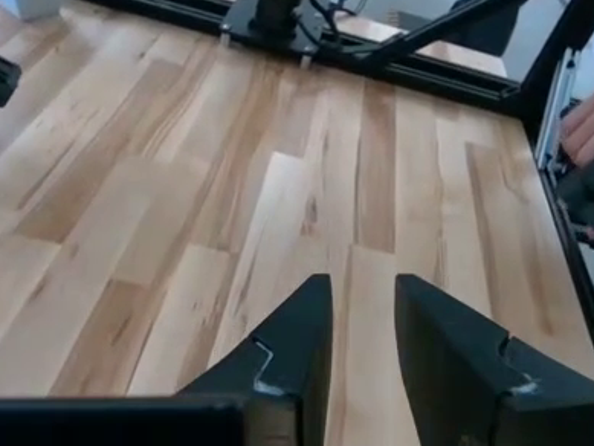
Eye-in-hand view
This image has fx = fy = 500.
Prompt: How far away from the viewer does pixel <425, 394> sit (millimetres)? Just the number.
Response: 84

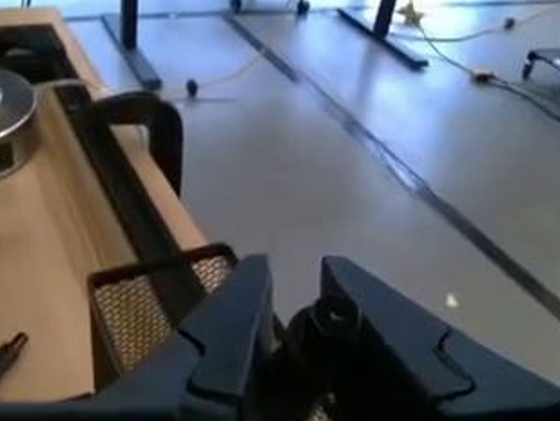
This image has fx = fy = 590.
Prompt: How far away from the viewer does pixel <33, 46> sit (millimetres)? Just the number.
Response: 500

